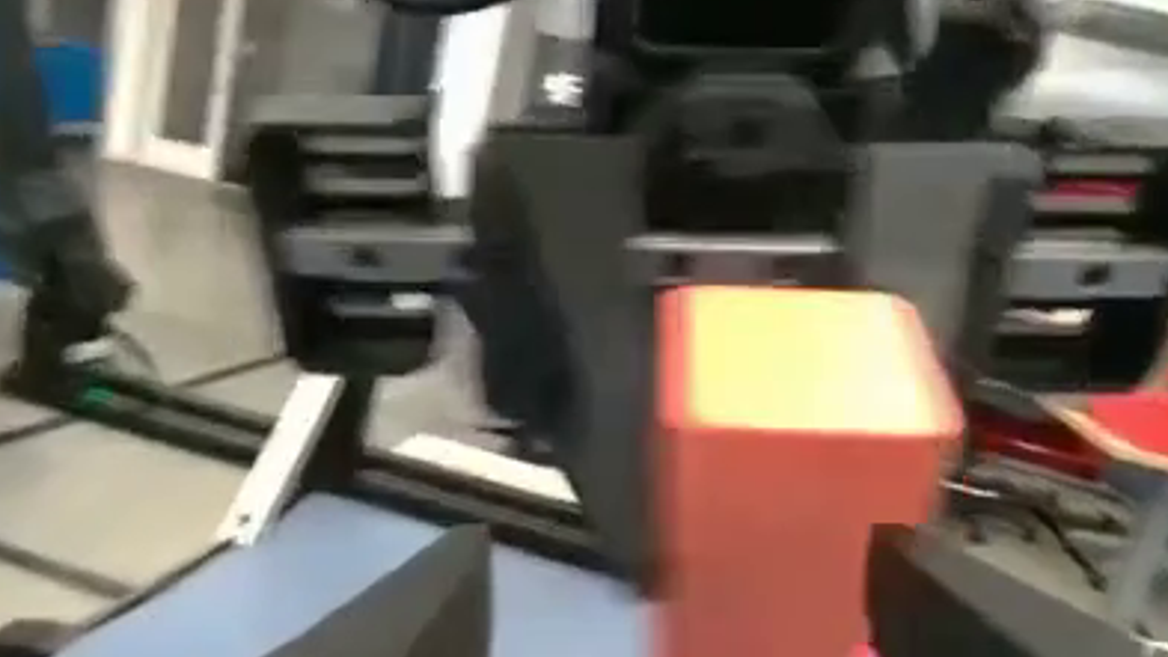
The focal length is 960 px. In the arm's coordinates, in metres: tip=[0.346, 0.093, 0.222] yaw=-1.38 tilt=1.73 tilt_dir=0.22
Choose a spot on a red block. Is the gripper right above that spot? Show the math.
Red block: pixel (809, 423)
Where the gripper would land: (678, 559)
Gap right in the image ≈ 0.012 m
Gap up in the image ≈ 0.003 m
Image right, in the arm's axes = (cos(yaw), sin(yaw)) = (cos(-1.38), sin(-1.38)) = (0.190, -0.982)
Image up, in the arm's axes = (-sin(yaw), cos(yaw)) = (0.982, 0.190)
Move = gap right * image right + gap up * image up = 0.012 * (0.190, -0.982) + 0.003 * (0.982, 0.190) = (0.005, -0.011) m
New position = tip + move = (0.346, 0.093) + (0.005, -0.011) = (0.351, 0.082) m
Distance to move = sqrt(0.005^2 + (-0.011)^2) = 0.012 m
Lined up (within 0.02 m)? 0.012 < 0.02, so yes
